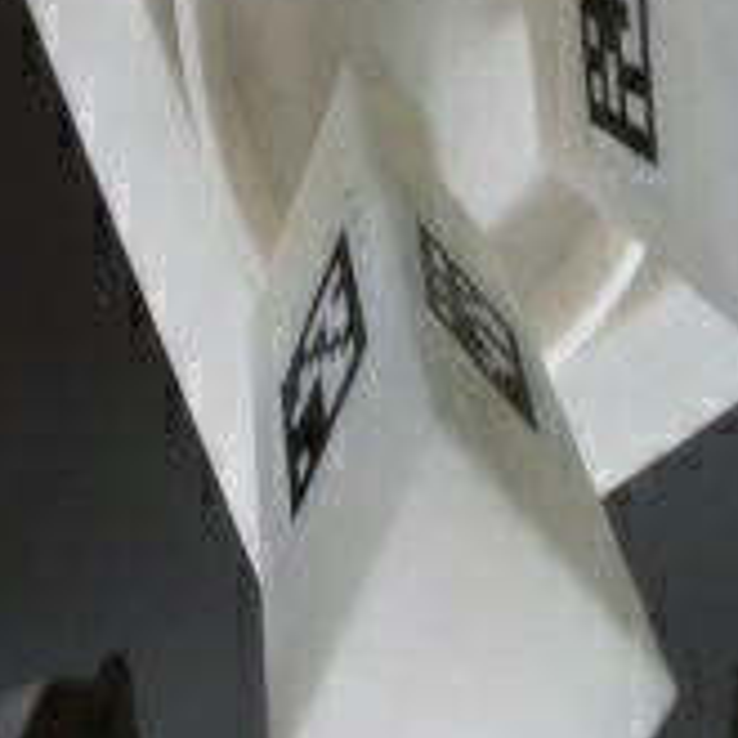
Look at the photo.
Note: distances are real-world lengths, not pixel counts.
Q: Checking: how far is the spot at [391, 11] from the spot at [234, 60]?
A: Close to 1.4 inches.
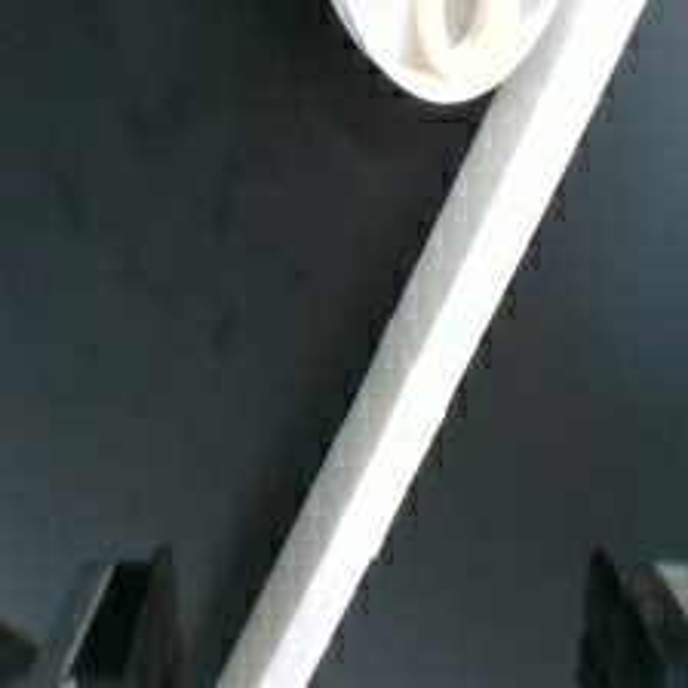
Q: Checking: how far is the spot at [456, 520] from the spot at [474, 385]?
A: Close to 1.9 inches.
